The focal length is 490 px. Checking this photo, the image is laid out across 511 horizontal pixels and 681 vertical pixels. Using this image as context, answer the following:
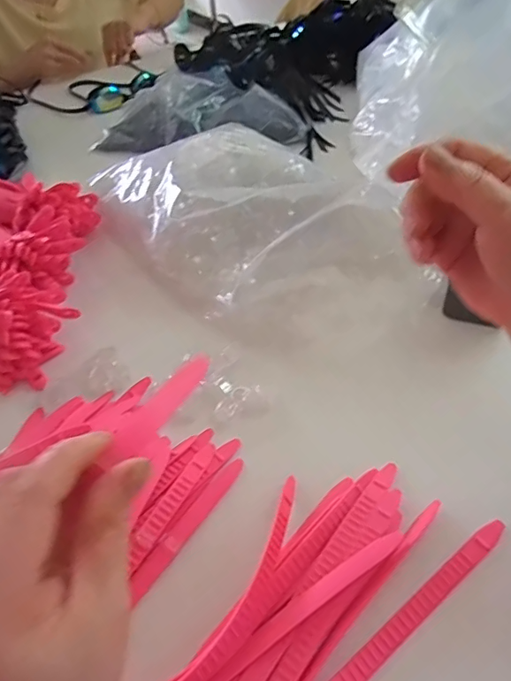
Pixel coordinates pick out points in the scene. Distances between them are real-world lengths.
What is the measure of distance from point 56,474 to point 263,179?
0.462 m

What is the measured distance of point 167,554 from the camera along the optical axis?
0.311 meters

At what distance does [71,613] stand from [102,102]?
3.102 ft

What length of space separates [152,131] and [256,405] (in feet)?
1.809

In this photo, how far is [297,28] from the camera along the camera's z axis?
96.4 cm

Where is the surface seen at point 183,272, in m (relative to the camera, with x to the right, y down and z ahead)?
(-0.071, -0.067, 0.488)

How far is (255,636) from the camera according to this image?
263 mm

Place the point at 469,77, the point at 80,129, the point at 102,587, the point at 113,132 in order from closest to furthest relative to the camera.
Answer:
the point at 102,587, the point at 469,77, the point at 113,132, the point at 80,129

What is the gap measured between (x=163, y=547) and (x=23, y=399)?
197mm

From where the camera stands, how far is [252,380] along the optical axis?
1.376ft

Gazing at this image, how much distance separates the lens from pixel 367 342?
0.444 metres

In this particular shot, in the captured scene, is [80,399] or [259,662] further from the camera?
[80,399]

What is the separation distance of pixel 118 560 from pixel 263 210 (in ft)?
1.418

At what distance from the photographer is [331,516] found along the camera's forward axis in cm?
31.3

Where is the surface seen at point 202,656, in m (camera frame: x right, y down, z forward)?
(-0.027, 0.161, 0.251)

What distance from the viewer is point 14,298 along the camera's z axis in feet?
1.429

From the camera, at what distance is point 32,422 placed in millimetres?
398

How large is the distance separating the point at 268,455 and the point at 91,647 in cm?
23.6

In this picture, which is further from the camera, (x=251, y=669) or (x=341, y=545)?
(x=341, y=545)

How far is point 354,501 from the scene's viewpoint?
320 millimetres

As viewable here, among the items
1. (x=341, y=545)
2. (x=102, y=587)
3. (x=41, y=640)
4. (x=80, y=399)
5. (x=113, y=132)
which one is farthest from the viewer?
(x=113, y=132)

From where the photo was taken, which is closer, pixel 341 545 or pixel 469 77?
pixel 341 545

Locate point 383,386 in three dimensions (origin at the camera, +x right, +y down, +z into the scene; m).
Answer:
(0.114, 0.041, 0.440)
